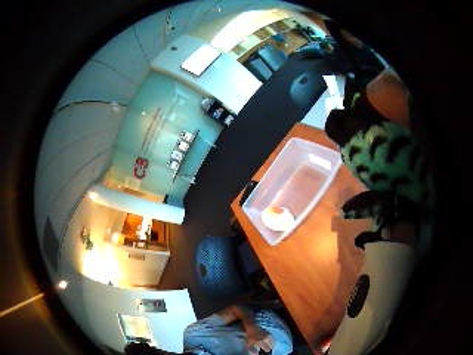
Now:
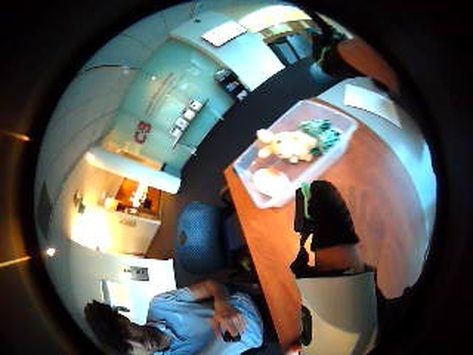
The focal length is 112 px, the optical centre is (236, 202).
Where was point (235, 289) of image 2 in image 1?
[260, 308]
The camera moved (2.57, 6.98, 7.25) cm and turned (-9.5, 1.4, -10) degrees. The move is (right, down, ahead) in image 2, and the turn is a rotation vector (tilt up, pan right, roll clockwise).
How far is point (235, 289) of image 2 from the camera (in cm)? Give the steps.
Same point in image 1: (260, 308)
Lens distortion: too large to triangulate
Depth by eye ≈ 48.9 cm
